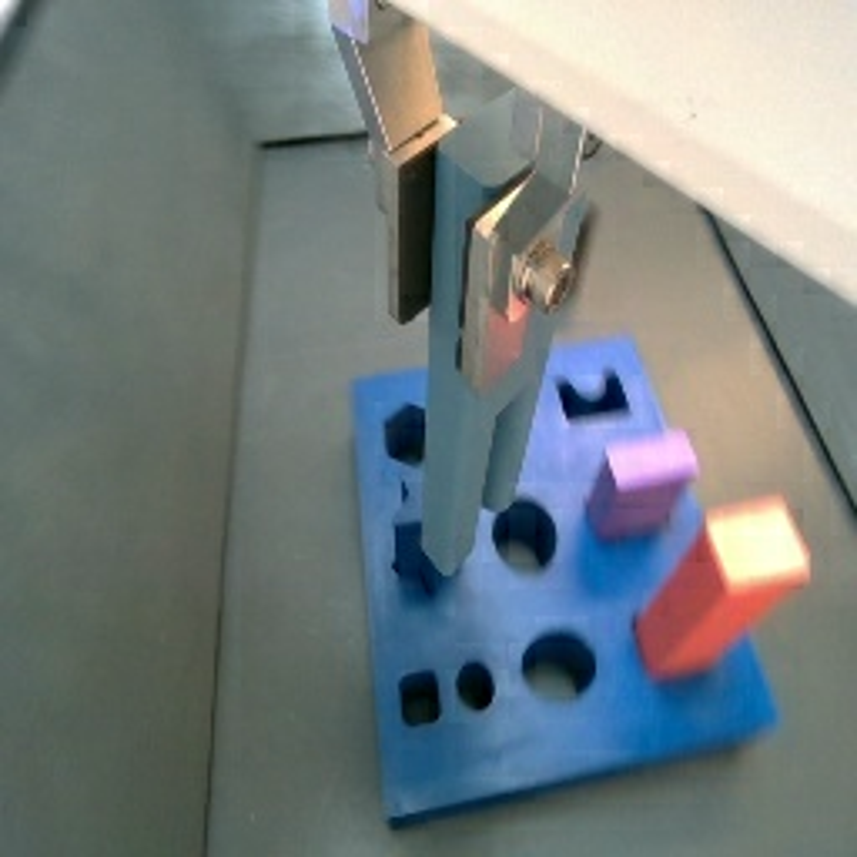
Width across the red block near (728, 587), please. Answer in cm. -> Approximately 4.5 cm
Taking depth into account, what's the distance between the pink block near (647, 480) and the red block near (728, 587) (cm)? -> Approximately 8.4 cm
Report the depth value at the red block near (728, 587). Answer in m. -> Approximately 0.228 m
